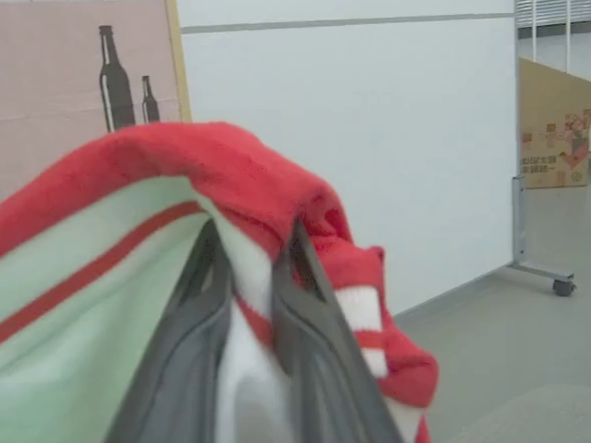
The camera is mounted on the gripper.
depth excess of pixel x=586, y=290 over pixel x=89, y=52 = 1.0 m
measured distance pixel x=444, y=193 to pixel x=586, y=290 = 0.6 m
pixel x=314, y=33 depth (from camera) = 1.1 m
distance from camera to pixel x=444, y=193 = 1.5 m
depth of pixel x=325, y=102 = 1.2 m
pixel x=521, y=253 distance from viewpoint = 1.8 m
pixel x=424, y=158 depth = 1.4 m
